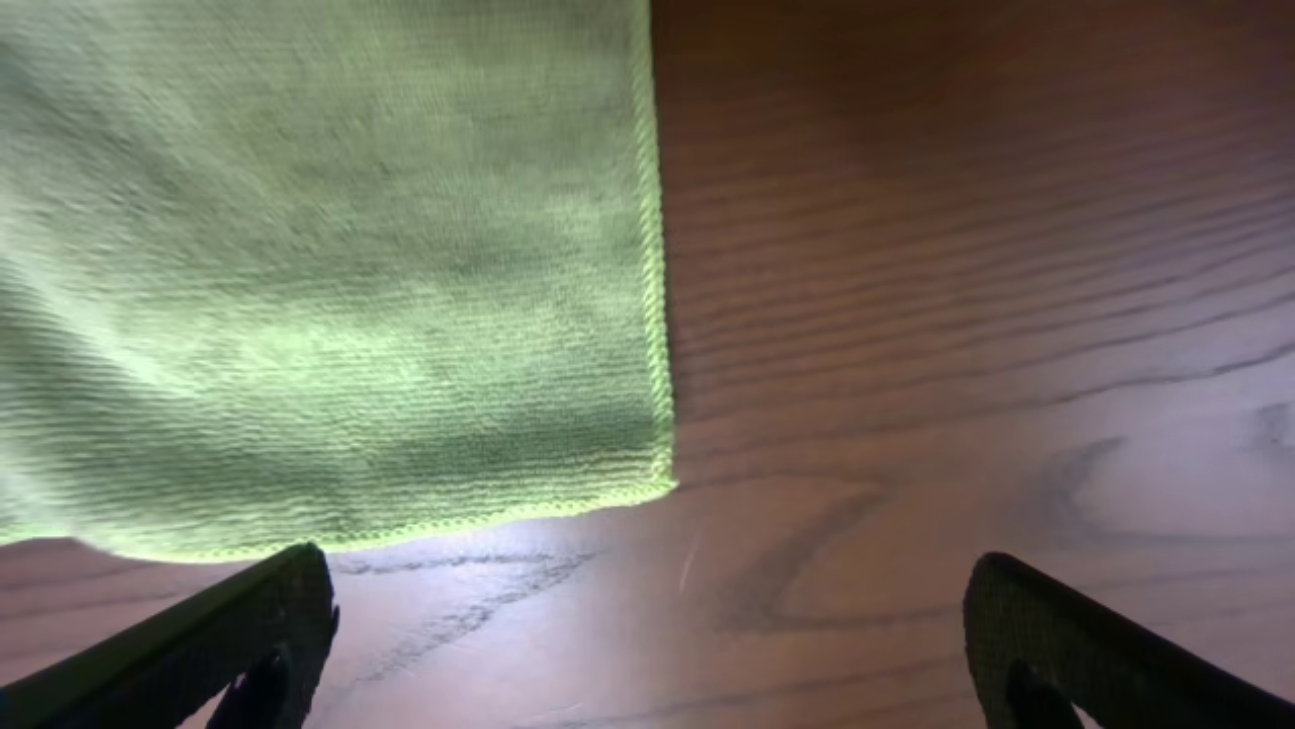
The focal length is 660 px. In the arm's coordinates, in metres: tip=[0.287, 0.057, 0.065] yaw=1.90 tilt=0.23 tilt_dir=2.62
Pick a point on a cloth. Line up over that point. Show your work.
Cloth: at (334, 302)
Spot straight below the gripper: (595, 431)
Error right in the image ~ -0.057 m
Error up in the image ~ 0.031 m
Image right, in the arm's axes = (cos(yaw), sin(yaw)) = (cos(1.90), sin(1.90)) = (-0.323, 0.946)
Image up, in the arm's axes = (-sin(yaw), cos(yaw)) = (-0.946, -0.323)
Move = error right * image right + error up * image up = -0.057 * (-0.323, 0.946) + 0.031 * (-0.946, -0.323) = (-0.011, -0.064) m
New position = tip + move = (0.287, 0.057) + (-0.011, -0.064) = (0.276, -0.007) m
Distance to move = sqrt((-0.011)**2 + (-0.064)**2) = 0.065 m
Lined up already (within 0.02 m)? 0.065 >= 0.02, so no
